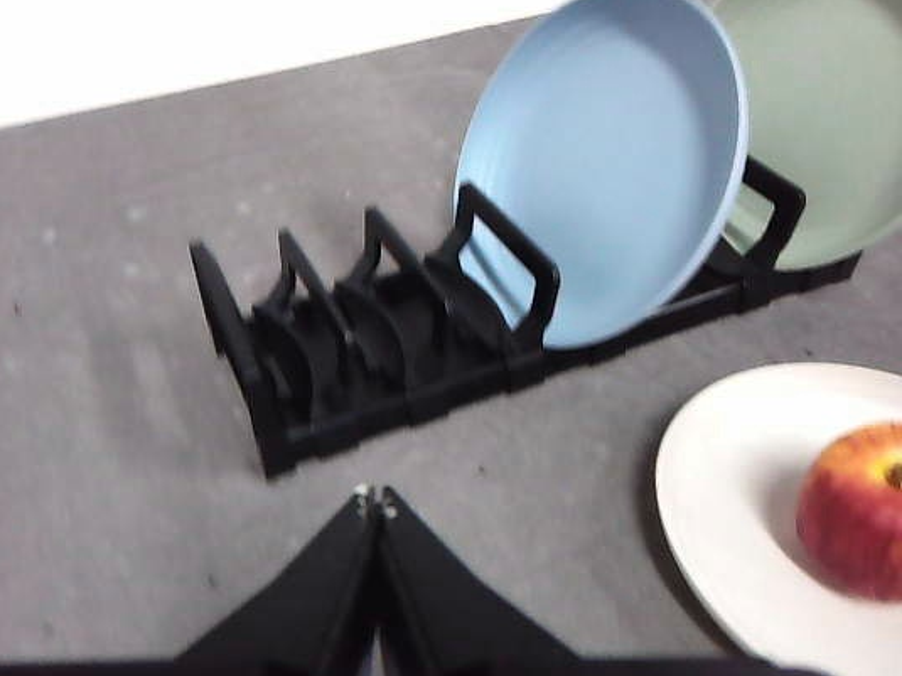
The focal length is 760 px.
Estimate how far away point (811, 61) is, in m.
0.473
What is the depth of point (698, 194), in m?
0.374
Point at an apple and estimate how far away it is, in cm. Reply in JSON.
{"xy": [857, 508], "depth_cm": 30.9}
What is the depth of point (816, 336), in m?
0.464
